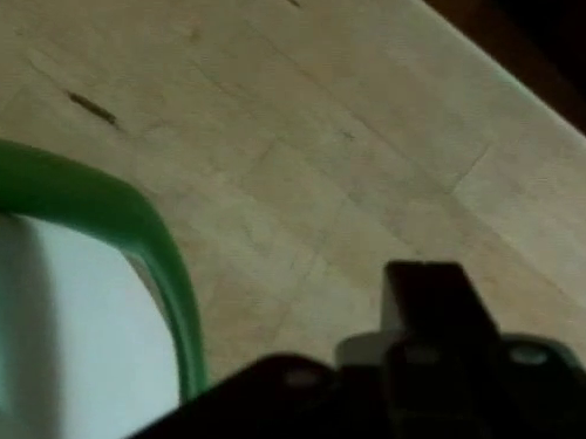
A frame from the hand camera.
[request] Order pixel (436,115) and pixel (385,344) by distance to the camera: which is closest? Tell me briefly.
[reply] It's pixel (385,344).
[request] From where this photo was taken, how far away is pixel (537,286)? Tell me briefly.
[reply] 30.5 centimeters.
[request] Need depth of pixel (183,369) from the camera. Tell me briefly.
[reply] 31.3 centimeters or so.
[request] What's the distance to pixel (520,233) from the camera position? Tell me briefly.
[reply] Depth: 30.4 centimeters.
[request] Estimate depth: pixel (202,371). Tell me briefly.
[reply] That's 31.6 centimeters.
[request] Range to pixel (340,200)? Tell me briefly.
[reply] About 30.9 centimeters from the camera.
